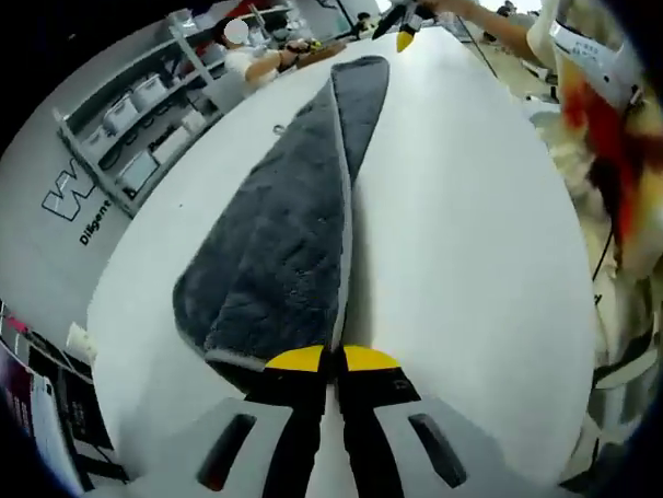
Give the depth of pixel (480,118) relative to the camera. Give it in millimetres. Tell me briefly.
Estimated at 200 mm.

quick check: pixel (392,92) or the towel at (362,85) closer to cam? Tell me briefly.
Looks like pixel (392,92).

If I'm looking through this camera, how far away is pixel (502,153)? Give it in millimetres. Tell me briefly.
It's 161 mm away.

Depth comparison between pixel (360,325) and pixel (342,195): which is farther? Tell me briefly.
Pixel (342,195) sits farther back.

